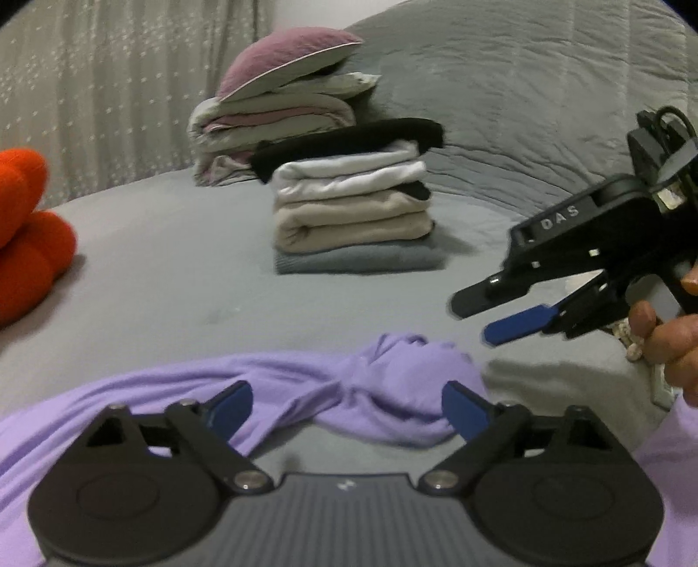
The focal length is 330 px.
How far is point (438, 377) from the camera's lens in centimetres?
20.4

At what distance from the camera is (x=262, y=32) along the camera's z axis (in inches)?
53.51

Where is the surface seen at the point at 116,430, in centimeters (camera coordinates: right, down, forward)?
(-6.7, 3.5, 7.2)

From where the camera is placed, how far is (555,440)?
0.065 m

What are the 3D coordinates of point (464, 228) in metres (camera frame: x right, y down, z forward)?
(0.174, -0.117, 0.450)

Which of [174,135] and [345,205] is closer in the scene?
[345,205]

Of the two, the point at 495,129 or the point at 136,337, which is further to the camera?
the point at 495,129

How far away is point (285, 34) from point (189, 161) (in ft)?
1.799

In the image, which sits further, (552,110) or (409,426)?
(552,110)

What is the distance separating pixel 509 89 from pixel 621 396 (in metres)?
0.694

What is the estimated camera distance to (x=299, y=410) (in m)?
0.183

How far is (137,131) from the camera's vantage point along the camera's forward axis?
1263 millimetres

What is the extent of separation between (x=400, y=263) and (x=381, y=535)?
1.064ft

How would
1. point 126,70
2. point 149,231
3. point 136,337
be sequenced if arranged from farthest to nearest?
point 126,70
point 149,231
point 136,337

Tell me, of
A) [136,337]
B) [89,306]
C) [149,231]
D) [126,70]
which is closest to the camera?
[136,337]

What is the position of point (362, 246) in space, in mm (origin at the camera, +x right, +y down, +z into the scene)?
(18, -68, 357)

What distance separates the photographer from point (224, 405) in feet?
0.349

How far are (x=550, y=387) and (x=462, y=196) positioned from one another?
1.506ft

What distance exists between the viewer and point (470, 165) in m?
0.666

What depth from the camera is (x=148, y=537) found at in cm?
3.6

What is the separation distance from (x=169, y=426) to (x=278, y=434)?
4.17 inches

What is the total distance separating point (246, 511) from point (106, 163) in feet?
6.303

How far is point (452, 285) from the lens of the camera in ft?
1.050
